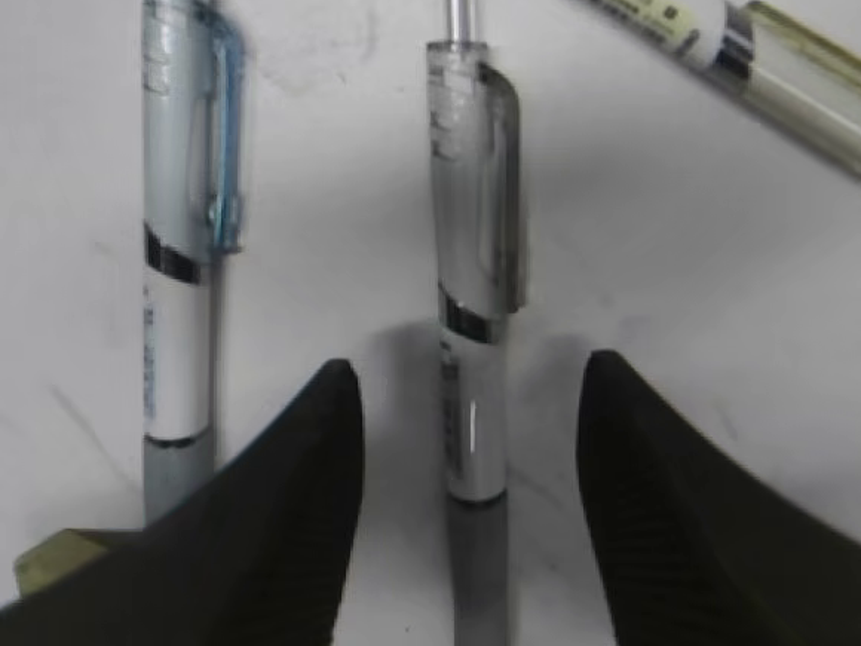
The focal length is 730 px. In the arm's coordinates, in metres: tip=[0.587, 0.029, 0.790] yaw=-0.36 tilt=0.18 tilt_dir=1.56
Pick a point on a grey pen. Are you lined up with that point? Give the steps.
Grey pen: pixel (477, 230)
Where the gripper would land: (473, 388)
Offset right in the image ~ 0.001 m
Offset up in the image ~ 0.029 m
Image right, in the arm's axes = (cos(yaw), sin(yaw)) = (cos(-0.36), sin(-0.36)) = (0.936, -0.352)
Image up, in the arm's axes = (-sin(yaw), cos(yaw)) = (0.352, 0.936)
Move = offset right * image right + offset up * image up = 0.001 * (0.936, -0.352) + 0.029 * (0.352, 0.936) = (0.011, 0.027) m
Target = tip + move = (0.587, 0.029) + (0.011, 0.027) = (0.598, 0.056) m
Distance to move = sqrt(0.011**2 + 0.027**2) = 0.029 m
Lined up (within 0.02 m)? 0.029 >= 0.02, so no
